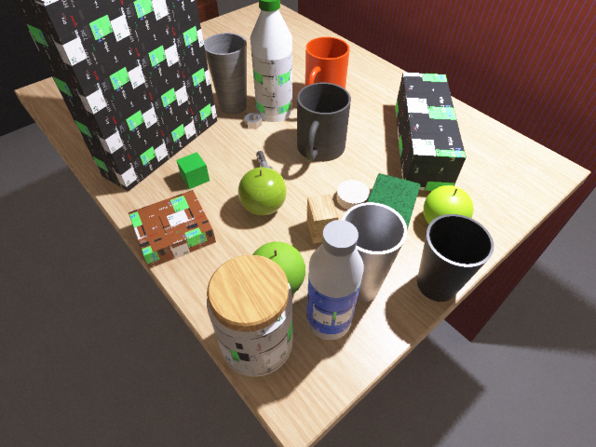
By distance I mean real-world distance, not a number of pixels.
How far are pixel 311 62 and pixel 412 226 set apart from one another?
1.010 feet

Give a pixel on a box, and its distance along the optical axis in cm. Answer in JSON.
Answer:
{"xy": [171, 228], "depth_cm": 52.7}

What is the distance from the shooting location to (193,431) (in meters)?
1.11

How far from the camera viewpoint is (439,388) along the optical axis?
1185 millimetres

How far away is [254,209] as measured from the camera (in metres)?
0.55

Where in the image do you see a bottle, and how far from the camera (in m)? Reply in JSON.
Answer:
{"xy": [272, 63], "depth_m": 0.626}

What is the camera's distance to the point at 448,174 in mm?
582

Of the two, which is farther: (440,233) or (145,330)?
(145,330)

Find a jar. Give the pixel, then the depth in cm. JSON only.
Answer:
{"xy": [251, 314], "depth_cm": 35.3}

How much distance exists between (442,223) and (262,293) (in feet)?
0.74

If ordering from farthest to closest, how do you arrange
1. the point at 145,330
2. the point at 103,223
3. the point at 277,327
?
1. the point at 103,223
2. the point at 145,330
3. the point at 277,327

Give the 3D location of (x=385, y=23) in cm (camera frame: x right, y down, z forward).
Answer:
(18.9, -43.5, 91.2)

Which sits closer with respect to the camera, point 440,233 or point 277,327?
point 277,327

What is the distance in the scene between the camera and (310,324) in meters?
0.46

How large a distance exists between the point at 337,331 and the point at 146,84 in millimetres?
396

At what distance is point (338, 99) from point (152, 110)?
0.888 feet

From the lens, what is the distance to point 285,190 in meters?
0.56

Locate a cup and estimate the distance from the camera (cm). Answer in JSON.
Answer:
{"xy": [455, 247], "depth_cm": 49.0}

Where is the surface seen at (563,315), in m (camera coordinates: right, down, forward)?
(0.844, 0.291, 1.330)

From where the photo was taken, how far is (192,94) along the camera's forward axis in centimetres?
62.9

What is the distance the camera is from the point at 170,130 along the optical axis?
2.049 feet
